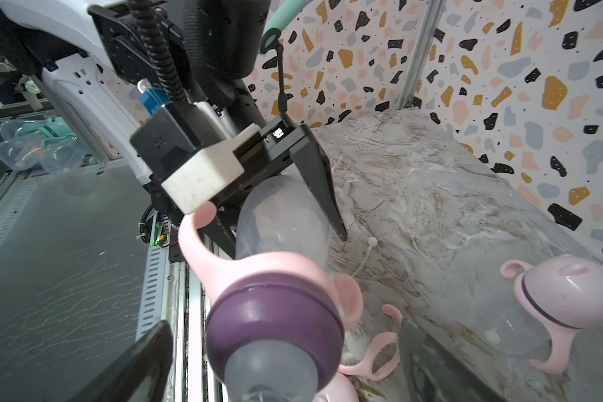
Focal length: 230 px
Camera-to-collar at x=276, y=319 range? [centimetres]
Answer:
Looks like 9 cm.
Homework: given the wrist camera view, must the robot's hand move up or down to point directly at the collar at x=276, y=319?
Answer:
Up from the camera's view.
